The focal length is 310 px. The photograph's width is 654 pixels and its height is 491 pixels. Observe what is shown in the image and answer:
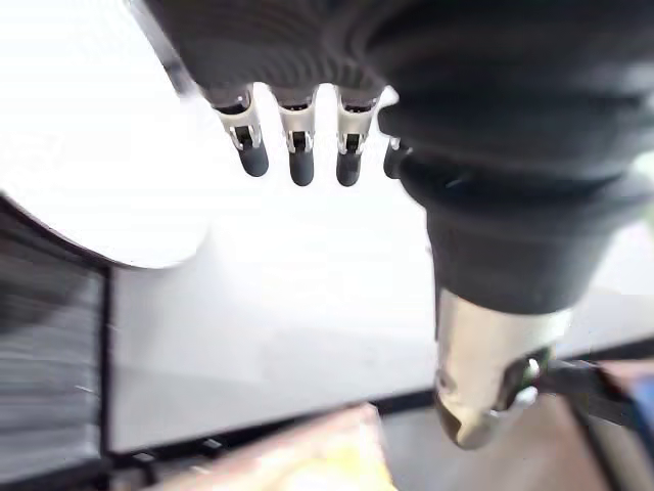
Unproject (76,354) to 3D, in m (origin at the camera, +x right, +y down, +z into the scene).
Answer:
(-0.567, 0.218, 0.671)

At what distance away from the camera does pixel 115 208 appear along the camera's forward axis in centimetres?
48.8

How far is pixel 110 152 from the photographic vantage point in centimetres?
50.9

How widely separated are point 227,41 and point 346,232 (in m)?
0.688

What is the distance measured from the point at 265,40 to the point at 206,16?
12mm

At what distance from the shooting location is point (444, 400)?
0.148m

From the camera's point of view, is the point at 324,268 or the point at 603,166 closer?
the point at 603,166

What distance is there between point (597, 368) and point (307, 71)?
1.433 ft

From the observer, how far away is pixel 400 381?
603 millimetres

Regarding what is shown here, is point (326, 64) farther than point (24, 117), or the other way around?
point (24, 117)

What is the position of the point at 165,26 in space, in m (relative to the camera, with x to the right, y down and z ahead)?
(-0.037, -0.049, 0.066)

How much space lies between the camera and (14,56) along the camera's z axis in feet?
1.182

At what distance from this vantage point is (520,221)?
6.7cm

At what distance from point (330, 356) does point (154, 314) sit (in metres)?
0.425

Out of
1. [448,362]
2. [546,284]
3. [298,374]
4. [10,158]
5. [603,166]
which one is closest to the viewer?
[603,166]

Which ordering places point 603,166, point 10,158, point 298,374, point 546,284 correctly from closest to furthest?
point 603,166, point 546,284, point 10,158, point 298,374

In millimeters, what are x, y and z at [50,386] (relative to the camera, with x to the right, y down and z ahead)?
(-567, 261, 606)

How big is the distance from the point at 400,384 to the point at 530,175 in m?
0.608

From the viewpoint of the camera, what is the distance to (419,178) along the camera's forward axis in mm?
78

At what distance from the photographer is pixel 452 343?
0.377 feet

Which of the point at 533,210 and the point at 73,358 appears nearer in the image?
the point at 533,210

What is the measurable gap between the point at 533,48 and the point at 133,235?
1.947 ft

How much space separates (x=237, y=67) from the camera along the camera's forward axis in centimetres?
7.9
